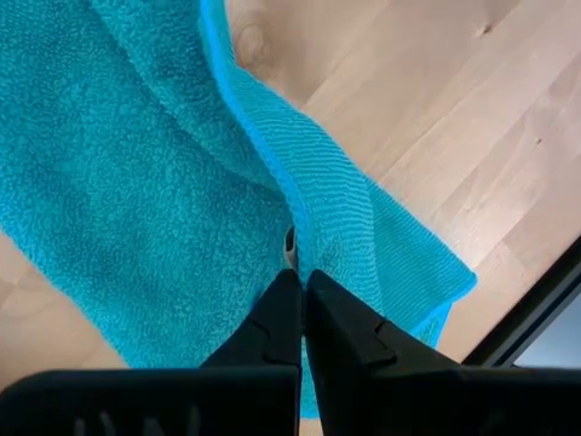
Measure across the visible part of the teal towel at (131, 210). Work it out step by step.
Physical size: about 12.1 cm
Endpoints: (53, 283), (265, 88)
Size in pixels = sqrt((265 - 53)^2 + (283 - 88)^2) = 288 px
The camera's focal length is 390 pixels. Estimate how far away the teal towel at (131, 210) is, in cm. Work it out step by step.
Distance from the camera = focal length * physical size / size in pixels = 390 * 12.1 / 288 = 16.4 cm
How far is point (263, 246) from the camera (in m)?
0.19
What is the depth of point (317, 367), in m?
0.08
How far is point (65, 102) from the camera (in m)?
0.15
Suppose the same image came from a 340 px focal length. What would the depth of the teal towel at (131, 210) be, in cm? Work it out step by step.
Distance from the camera = focal length * physical size / size in pixels = 340 * 12.1 / 288 = 14.3 cm
